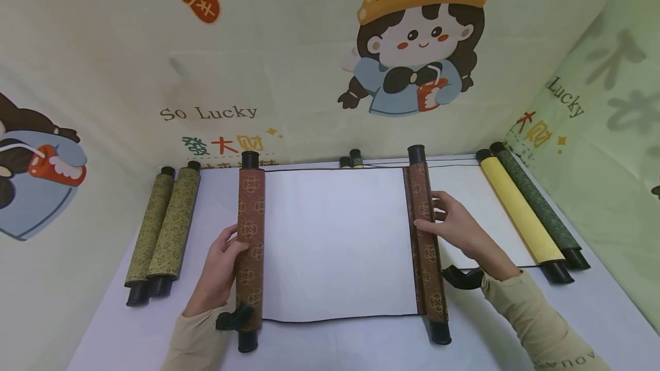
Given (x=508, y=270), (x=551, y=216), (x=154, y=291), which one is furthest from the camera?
(x=551, y=216)

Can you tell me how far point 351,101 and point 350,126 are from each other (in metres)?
0.078

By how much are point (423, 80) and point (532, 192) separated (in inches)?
15.14

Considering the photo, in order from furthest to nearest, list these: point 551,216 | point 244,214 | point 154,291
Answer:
point 551,216 → point 154,291 → point 244,214

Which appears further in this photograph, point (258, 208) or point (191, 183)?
point (191, 183)

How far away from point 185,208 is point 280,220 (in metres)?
0.270

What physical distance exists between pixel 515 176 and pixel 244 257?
2.131ft

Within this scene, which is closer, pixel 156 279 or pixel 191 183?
pixel 156 279

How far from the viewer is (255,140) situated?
1.994 feet

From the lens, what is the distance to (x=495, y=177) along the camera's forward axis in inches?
23.60

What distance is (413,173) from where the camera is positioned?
443 mm

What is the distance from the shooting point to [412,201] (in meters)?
0.446

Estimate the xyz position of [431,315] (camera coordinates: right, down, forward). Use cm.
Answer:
(16.9, 24.5, 40.3)

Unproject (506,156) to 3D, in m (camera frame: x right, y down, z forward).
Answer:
(0.461, -0.084, 0.628)

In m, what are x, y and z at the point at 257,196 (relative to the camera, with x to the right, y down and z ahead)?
(-0.129, 0.022, 0.420)

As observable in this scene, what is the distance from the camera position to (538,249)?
1.547 feet

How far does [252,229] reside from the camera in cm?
41.2

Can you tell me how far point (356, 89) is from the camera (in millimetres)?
518

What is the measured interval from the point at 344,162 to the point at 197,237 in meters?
0.419

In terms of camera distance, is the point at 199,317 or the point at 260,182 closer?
the point at 199,317

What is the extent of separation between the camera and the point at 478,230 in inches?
14.18

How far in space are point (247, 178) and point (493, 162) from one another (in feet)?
1.995

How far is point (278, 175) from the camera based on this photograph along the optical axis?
17.82 inches
